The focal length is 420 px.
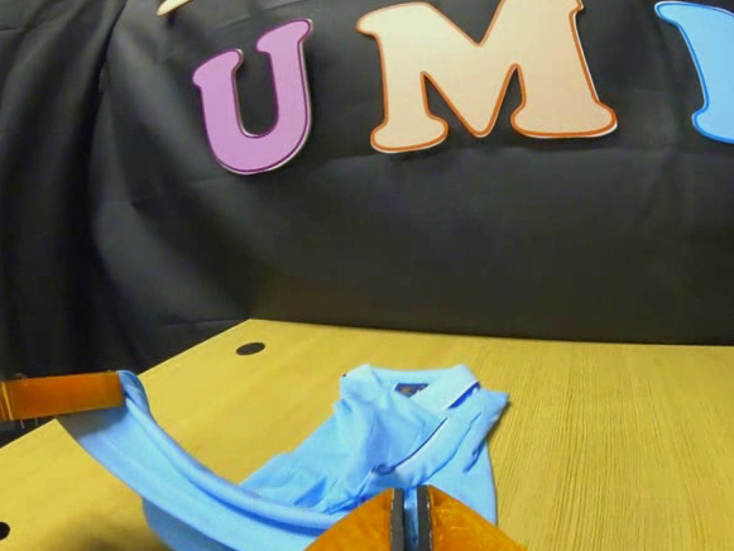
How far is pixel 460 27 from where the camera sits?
1.671 feet

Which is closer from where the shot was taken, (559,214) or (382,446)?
(382,446)

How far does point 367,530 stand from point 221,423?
0.416m

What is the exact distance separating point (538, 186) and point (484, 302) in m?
0.217

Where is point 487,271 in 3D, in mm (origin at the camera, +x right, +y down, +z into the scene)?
(179, -9, 584)

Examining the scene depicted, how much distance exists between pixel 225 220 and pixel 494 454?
0.652 m

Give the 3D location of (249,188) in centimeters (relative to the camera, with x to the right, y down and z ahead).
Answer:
(-21.6, -18.2, 70.4)

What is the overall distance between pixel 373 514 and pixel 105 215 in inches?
40.62

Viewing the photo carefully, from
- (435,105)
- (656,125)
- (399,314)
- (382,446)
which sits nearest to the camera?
(382,446)

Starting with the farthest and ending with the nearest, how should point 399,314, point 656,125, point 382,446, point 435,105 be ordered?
1. point 399,314
2. point 435,105
3. point 656,125
4. point 382,446

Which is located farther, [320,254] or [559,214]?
[320,254]

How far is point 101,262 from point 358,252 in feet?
2.280

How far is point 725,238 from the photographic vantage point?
1.326 feet

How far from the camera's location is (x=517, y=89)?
498mm

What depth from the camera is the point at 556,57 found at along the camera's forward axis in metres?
0.464

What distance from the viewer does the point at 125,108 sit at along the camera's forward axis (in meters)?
0.774

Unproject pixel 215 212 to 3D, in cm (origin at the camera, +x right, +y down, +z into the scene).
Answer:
(-29.9, -14.4, 74.9)

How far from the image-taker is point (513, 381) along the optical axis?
0.471 metres

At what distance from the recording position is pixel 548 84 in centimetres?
47.8

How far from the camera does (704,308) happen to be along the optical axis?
1.455ft

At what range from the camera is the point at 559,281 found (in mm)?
540

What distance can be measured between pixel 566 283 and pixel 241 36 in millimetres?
770
